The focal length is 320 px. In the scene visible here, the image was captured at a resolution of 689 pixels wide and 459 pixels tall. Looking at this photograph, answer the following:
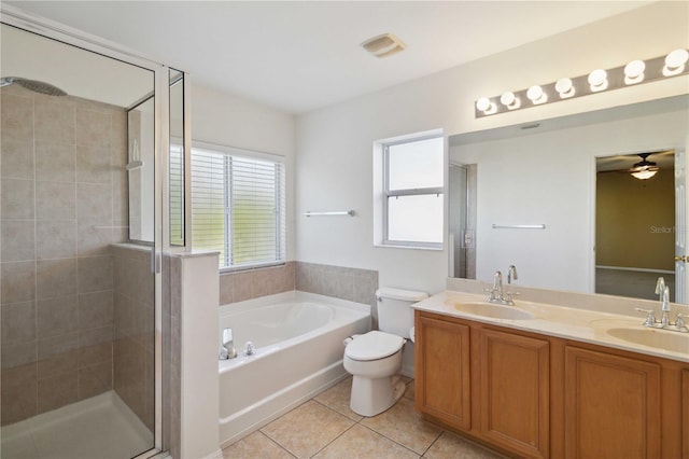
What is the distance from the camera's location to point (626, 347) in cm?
139

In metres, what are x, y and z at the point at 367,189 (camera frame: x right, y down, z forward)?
(0.22, -0.38, 3.02)

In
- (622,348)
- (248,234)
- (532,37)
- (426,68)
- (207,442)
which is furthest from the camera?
(248,234)

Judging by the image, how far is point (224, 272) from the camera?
301 cm

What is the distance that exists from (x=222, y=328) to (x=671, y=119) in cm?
341

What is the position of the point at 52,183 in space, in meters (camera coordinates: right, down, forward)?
(-1.94, -0.30, 2.10)

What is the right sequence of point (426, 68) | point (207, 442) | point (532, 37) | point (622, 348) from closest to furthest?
point (622, 348) < point (207, 442) < point (532, 37) < point (426, 68)

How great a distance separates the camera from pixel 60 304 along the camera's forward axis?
217 cm

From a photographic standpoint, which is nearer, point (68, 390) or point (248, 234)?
point (68, 390)

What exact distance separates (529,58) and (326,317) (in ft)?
8.69

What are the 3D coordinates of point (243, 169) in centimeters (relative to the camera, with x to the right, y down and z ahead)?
(-102, -60, 321)

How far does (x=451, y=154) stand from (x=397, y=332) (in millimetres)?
1493

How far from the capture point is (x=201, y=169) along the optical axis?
2893 millimetres

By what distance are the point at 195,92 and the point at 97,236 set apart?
4.68 feet

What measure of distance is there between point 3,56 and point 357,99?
7.90ft

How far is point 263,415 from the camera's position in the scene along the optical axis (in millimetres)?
2123

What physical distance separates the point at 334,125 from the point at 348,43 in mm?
1139

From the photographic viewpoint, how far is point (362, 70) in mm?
2504

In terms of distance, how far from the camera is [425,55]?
2.27 m

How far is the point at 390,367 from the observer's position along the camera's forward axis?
2.22 m

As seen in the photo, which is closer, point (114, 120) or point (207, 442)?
point (207, 442)

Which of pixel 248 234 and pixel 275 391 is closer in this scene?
pixel 275 391

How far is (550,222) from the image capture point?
2.09 m
